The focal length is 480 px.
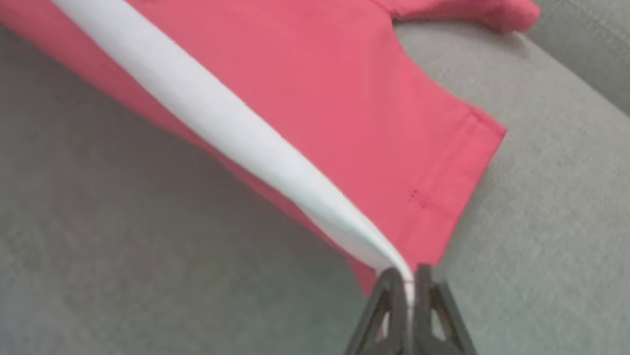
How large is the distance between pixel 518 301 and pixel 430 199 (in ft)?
0.173

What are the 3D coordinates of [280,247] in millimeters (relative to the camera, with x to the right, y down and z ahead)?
(-12, 25, 174)

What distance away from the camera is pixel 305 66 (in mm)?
217

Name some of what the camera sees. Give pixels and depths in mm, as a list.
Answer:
- leg hem [462,177]: 189 mm

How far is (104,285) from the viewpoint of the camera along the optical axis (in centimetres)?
16.2

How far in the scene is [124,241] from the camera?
0.562ft

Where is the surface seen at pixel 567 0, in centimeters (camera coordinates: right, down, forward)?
(21.0, -15.0, 38.7)

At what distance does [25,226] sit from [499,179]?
0.589ft

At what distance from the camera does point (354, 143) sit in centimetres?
18.8

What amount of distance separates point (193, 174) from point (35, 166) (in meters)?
0.052

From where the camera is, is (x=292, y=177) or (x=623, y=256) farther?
(x=623, y=256)

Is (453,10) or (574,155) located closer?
(574,155)

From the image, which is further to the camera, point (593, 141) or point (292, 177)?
point (593, 141)

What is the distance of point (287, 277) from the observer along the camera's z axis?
167 mm

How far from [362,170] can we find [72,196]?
0.327ft

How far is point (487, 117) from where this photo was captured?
0.213 meters

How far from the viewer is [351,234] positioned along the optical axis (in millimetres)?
108

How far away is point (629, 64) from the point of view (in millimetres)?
366
